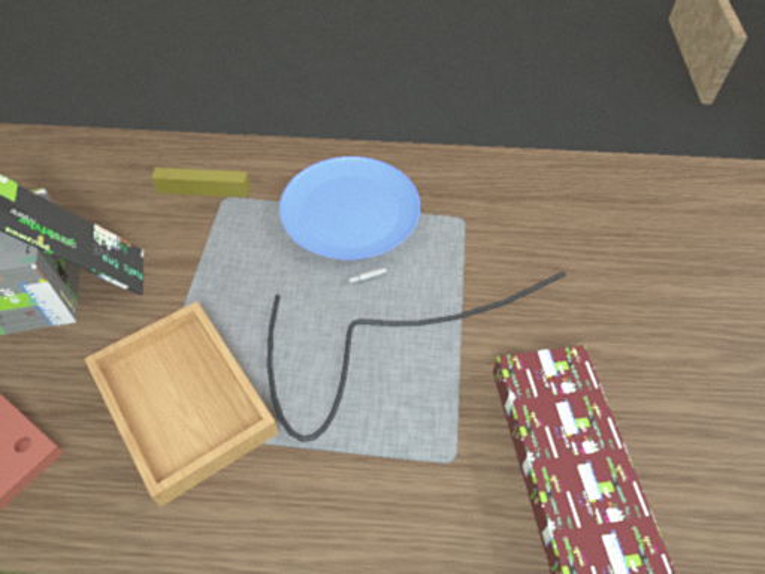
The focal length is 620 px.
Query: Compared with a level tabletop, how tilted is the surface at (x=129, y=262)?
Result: 56 deg
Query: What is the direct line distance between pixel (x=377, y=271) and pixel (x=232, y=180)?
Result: 20 centimeters
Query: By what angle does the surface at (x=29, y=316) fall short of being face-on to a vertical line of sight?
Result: 90 deg
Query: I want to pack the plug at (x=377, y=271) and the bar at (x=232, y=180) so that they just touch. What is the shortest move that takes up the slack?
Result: 17 centimeters
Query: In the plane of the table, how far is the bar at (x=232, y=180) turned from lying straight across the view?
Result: 3 deg
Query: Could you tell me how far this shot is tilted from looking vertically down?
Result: 36 deg
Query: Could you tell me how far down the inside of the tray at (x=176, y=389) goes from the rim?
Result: 2 centimeters
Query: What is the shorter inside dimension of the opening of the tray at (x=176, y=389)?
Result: 10 centimeters
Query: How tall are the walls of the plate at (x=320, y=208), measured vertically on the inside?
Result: 1 centimeter
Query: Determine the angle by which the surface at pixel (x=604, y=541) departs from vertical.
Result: 90 deg
